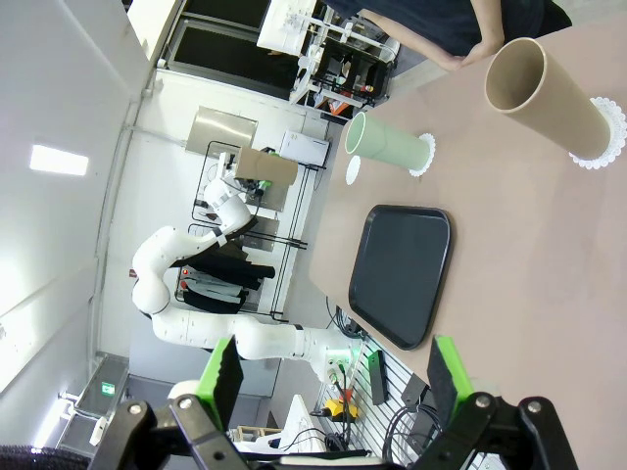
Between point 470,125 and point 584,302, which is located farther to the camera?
point 470,125

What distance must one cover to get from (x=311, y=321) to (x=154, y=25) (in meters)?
4.16

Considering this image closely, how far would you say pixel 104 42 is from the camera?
2523 millimetres

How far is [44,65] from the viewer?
1.77 m

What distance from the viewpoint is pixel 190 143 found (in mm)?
4255

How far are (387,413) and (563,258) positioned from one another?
67.8 cm

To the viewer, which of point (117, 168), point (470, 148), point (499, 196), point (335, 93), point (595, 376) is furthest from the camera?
point (117, 168)

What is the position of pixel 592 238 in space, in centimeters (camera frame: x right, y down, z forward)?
(31.8, -0.9, 31.2)

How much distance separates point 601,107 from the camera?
30.4cm

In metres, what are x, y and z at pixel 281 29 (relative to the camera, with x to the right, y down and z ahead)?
(-0.306, -2.006, 2.819)

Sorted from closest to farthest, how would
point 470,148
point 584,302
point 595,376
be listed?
point 595,376 → point 584,302 → point 470,148

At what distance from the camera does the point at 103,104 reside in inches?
119.25

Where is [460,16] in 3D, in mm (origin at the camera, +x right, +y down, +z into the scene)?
(308, -484, 580)

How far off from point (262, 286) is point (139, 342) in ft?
5.98

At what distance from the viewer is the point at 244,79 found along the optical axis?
435.5cm

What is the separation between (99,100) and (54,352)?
8.919 ft

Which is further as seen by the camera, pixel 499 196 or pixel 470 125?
pixel 470 125

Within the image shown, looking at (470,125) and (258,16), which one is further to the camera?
(258,16)

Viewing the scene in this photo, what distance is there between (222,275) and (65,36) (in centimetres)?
324.6

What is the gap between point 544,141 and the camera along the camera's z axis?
0.40m

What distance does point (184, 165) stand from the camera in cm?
428.0

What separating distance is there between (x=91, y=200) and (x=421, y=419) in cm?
398.0

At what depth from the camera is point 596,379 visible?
267 mm
